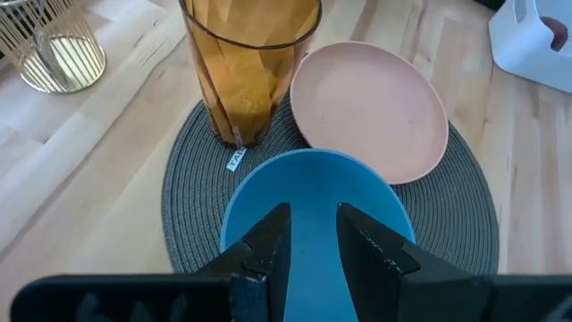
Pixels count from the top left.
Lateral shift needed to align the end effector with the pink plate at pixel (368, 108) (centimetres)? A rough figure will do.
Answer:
Right: 9 centimetres
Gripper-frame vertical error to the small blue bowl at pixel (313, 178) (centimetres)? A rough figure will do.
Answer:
Down: 5 centimetres
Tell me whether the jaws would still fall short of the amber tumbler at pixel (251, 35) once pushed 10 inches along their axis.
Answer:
No
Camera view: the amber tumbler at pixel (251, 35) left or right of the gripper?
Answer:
Left
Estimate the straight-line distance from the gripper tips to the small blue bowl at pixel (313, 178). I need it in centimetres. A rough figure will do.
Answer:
Around 15 centimetres
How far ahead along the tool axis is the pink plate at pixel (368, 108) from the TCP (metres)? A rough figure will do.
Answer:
Around 0.27 metres
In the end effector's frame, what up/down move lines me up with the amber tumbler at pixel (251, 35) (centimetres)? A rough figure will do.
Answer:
Up: 7 centimetres
